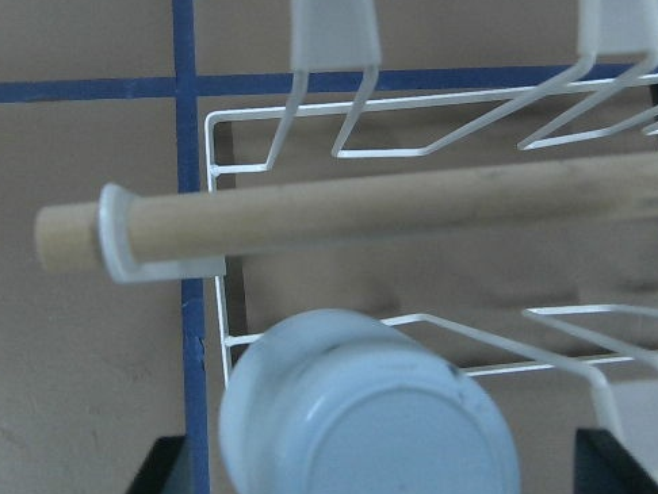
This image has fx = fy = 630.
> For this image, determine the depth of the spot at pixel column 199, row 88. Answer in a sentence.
It's roughly 30.0 centimeters from the lens.
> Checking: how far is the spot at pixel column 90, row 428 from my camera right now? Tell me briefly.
Maybe 29.1 centimeters.
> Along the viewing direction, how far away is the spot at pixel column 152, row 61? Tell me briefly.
About 30.0 centimeters.
